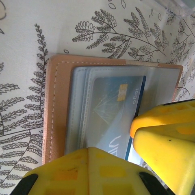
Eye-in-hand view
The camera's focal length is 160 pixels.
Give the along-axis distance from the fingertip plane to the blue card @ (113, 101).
0.022 meters
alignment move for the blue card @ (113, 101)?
right: 0.016 meters, then up: 0.025 meters
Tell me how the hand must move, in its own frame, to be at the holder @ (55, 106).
left: 0.017 meters, then up: 0.033 meters, then forward: 0.000 meters
